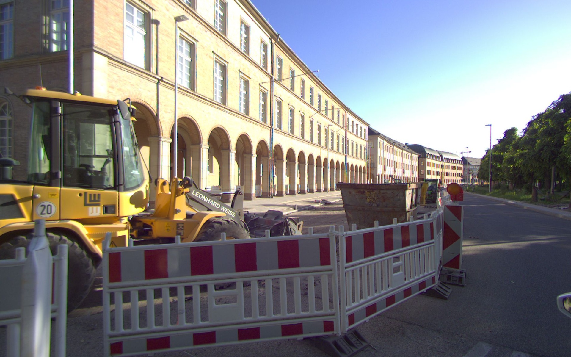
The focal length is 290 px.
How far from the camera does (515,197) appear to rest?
2416 centimetres

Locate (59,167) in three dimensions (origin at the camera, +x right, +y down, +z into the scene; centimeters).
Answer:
(-321, -17, 413)

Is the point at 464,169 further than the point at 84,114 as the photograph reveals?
Yes

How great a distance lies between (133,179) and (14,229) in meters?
1.43

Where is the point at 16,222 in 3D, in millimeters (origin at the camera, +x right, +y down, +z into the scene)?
(-3183, 470, 3439)

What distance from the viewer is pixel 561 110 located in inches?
1146

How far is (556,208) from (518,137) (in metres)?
33.6

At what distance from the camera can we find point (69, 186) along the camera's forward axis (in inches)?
148

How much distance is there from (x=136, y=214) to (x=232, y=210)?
160 cm

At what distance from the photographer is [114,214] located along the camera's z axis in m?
4.00

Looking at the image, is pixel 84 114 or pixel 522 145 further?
pixel 522 145

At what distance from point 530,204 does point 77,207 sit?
22708 mm

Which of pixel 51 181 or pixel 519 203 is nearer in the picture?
pixel 51 181

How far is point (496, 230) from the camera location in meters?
9.44

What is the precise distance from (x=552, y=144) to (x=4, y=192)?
4109cm

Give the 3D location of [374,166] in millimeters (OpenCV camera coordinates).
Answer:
(22336, -3604, 75345)

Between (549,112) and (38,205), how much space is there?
129 feet

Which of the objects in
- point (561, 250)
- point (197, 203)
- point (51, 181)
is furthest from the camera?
point (561, 250)

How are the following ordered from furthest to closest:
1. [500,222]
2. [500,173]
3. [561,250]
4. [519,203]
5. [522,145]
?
[500,173]
[522,145]
[519,203]
[500,222]
[561,250]

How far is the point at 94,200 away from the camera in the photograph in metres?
3.87

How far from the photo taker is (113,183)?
4022mm

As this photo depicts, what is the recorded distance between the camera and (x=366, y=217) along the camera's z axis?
8217 mm

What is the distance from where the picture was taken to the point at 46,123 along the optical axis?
3.68m
